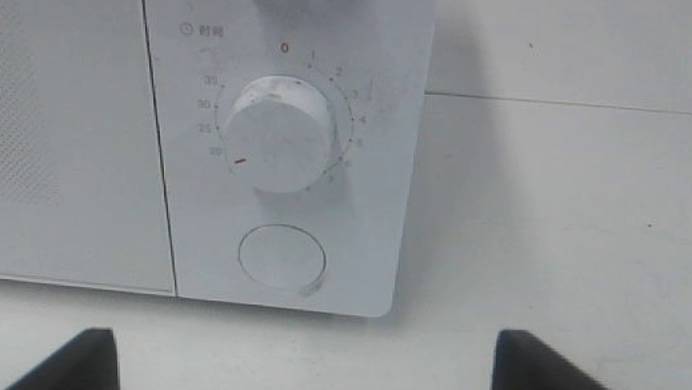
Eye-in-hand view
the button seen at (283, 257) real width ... 35 millimeters
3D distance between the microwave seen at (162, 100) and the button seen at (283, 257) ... 79 millimeters
